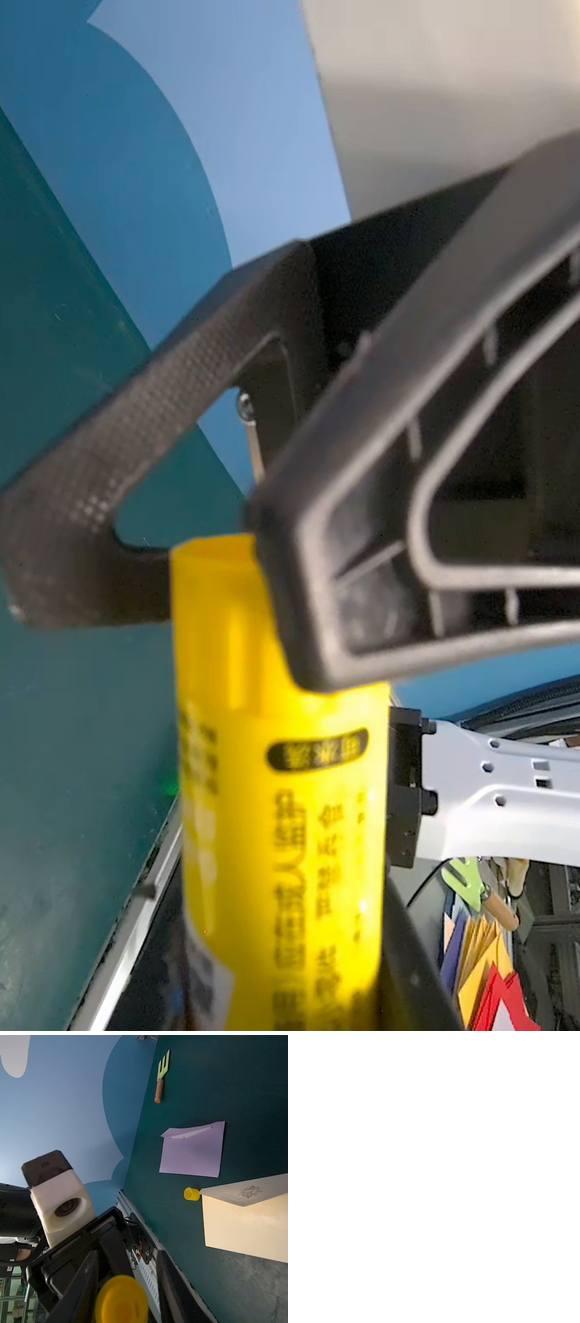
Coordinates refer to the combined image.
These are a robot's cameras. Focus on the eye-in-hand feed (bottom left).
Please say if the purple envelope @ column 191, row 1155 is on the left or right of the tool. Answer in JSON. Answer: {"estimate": "right"}
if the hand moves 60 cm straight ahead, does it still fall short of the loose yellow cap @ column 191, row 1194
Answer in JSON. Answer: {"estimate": false}
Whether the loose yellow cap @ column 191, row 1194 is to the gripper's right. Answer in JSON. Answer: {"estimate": true}
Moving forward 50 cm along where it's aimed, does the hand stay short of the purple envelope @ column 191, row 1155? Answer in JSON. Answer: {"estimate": false}
